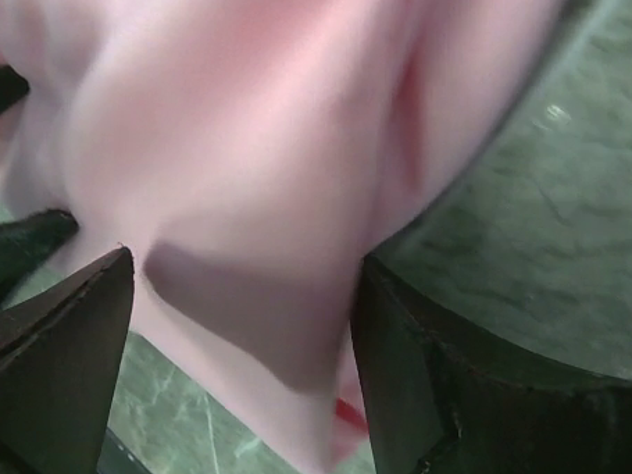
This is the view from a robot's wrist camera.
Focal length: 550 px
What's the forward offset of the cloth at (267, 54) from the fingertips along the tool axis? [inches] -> Still 0.9in.
